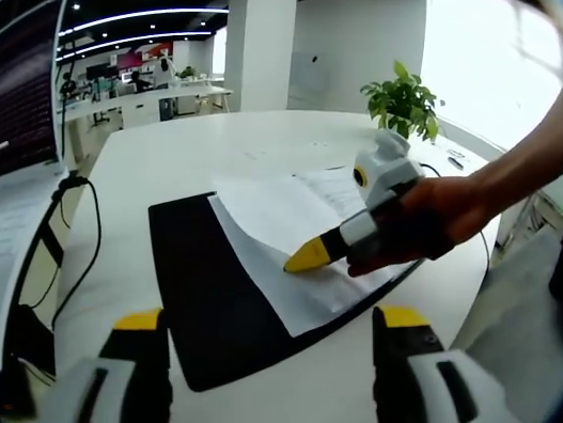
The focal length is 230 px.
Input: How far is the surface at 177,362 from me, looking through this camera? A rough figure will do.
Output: About 165 mm from the camera.
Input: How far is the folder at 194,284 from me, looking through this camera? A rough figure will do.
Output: About 246 mm from the camera.
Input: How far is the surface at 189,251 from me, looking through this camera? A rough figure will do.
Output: About 288 mm from the camera.
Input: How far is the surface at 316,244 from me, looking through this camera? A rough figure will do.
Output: About 217 mm from the camera.
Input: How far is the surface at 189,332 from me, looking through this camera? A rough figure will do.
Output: About 195 mm from the camera.
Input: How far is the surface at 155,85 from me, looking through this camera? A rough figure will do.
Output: About 3326 mm from the camera.
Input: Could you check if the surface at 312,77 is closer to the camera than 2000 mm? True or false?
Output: false
